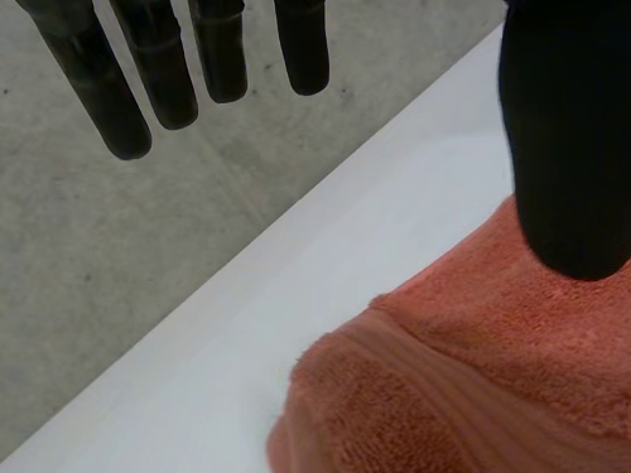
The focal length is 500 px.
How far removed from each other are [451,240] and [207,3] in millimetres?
234

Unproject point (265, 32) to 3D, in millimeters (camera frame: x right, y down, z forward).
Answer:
(-67, -273, 650)

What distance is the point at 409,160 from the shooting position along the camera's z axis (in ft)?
1.701

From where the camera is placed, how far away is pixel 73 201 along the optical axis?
0.573 meters

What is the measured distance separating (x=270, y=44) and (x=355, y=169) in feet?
0.673

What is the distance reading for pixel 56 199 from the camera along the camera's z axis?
0.565m

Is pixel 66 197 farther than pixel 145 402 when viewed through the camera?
Yes

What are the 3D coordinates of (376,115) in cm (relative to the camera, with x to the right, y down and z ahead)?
(9.0, -17.9, 72.8)

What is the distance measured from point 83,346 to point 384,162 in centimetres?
42.0

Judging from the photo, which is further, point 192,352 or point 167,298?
point 167,298

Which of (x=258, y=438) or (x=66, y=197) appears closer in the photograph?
(x=258, y=438)

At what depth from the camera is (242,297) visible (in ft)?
1.638

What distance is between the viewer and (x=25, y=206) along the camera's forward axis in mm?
553

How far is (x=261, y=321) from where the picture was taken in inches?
16.53

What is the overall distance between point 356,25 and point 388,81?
0.092 meters

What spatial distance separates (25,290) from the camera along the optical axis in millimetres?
560

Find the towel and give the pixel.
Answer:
(502, 396)

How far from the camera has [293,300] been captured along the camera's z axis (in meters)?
0.412
